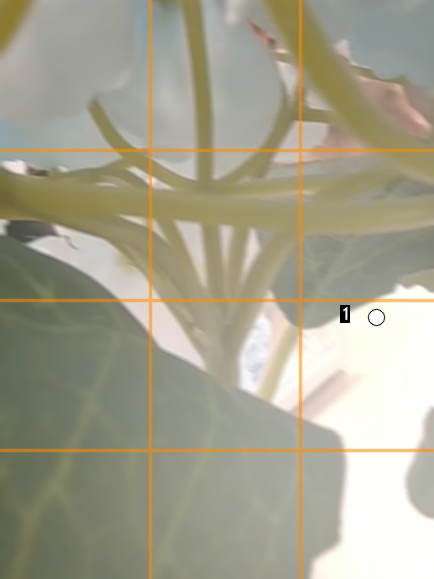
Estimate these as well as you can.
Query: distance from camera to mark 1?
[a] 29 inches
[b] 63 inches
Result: [a]
